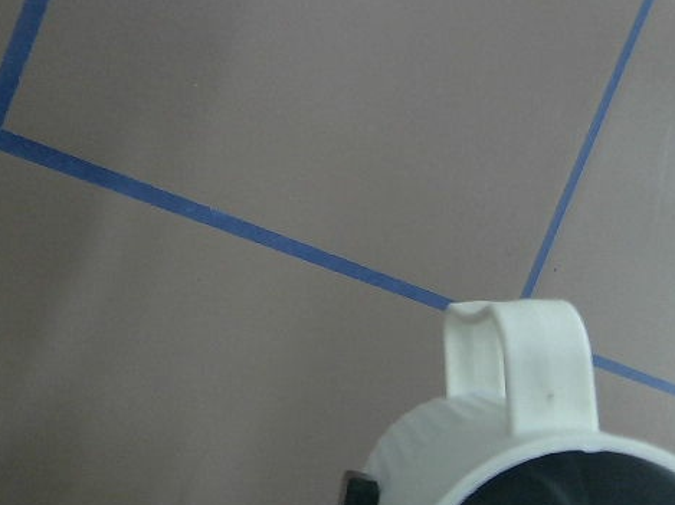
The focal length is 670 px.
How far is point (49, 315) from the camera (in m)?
0.349
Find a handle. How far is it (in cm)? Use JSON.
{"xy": [521, 351], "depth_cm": 15.7}
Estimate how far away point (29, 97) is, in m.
0.323
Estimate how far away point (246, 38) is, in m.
0.371
